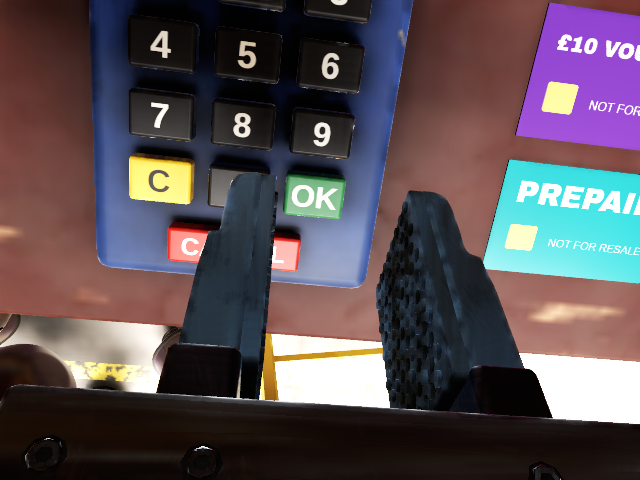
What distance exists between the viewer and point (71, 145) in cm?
21.3

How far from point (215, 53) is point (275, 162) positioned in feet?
0.140

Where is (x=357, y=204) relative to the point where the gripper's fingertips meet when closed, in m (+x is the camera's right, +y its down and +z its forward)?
(0.012, -0.014, 0.061)

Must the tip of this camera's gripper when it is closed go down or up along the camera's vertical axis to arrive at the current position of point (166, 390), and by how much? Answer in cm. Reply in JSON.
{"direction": "down", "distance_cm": 2.2}

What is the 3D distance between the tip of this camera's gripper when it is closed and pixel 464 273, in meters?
0.042

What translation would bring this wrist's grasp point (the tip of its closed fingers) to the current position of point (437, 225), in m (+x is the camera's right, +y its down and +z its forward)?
(0.023, -0.003, -0.021)

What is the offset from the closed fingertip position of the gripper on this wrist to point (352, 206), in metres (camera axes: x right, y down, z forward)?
(0.010, -0.013, 0.061)

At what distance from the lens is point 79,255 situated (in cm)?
23.0

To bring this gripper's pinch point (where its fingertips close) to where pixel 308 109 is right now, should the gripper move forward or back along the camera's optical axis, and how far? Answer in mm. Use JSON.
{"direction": "forward", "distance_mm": 42}

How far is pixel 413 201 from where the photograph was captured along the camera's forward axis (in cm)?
11.7

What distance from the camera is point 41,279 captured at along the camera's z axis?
0.764ft

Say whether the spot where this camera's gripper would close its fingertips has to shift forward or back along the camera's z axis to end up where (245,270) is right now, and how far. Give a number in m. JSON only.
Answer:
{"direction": "back", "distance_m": 0.040}

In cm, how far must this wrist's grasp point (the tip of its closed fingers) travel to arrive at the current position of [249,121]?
6.4

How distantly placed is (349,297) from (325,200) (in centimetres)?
7.6

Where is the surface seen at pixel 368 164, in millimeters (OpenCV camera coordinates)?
(18, -28, 187)

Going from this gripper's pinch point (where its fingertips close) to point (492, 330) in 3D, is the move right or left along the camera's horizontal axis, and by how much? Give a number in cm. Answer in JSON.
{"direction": "right", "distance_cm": 2.8}

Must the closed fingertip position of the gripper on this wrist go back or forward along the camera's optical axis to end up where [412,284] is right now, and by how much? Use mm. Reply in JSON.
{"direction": "back", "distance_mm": 23}

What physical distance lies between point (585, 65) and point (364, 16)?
11.1 cm

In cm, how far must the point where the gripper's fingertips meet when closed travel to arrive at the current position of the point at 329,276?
7.3

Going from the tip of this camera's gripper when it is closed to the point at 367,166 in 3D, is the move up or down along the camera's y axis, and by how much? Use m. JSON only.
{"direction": "up", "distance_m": 0.028}
